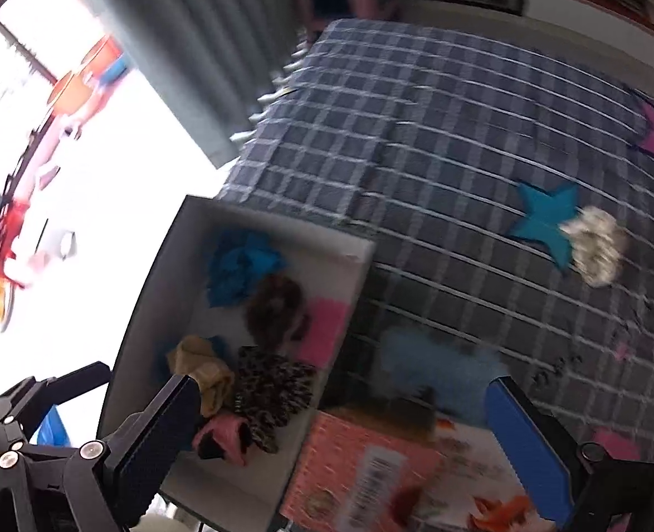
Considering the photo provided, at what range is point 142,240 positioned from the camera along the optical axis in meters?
1.192

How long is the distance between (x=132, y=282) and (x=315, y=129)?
3.367 feet

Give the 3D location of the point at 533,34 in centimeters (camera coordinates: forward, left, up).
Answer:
(109.0, -92.7, 107.6)

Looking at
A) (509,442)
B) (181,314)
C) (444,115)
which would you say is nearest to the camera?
(509,442)

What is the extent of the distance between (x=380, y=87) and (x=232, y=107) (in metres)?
0.779

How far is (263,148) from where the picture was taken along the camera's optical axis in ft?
1.493

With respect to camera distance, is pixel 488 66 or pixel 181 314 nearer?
pixel 181 314

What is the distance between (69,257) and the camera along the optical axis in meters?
1.285

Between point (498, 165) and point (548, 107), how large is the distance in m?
0.151

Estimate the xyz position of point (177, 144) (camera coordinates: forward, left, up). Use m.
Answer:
(1.321, 0.646, 0.528)

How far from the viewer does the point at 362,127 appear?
0.428m

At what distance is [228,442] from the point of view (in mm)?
285

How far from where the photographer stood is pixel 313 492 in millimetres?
174

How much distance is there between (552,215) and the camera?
13.32 inches

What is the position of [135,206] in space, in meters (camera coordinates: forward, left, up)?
(1.264, 0.804, 0.253)

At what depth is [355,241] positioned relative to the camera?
29.3 cm

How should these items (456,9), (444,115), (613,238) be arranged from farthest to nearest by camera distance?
(456,9), (444,115), (613,238)

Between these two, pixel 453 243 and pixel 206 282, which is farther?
pixel 206 282

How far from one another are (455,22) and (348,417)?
1654mm

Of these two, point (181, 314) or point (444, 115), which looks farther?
point (444, 115)

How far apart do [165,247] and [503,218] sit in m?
0.366

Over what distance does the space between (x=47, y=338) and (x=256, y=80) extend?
1.452 metres

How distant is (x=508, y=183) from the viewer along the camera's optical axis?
36.3 centimetres
